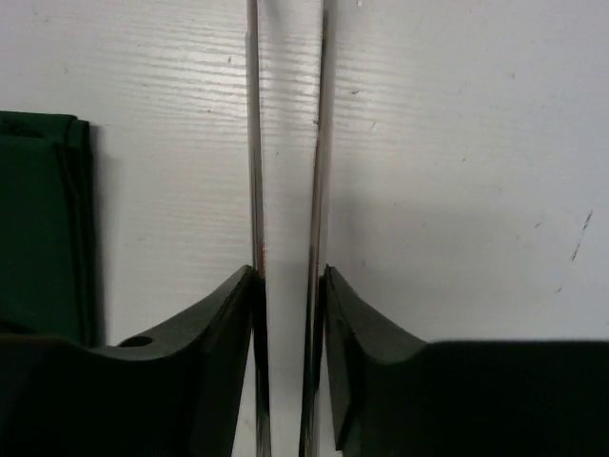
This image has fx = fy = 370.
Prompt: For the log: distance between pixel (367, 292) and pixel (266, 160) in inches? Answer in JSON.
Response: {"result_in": 3.4}

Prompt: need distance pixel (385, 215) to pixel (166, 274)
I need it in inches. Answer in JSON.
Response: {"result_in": 4.7}

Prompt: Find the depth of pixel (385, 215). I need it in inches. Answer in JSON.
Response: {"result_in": 7.4}

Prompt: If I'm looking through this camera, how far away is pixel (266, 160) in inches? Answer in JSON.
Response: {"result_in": 7.3}

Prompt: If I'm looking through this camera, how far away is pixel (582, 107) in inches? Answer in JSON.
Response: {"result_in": 6.8}

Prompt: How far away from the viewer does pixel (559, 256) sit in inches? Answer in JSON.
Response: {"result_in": 7.3}

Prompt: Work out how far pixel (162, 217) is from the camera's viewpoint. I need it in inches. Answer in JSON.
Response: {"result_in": 7.6}

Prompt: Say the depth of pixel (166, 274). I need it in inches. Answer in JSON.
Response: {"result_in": 7.8}

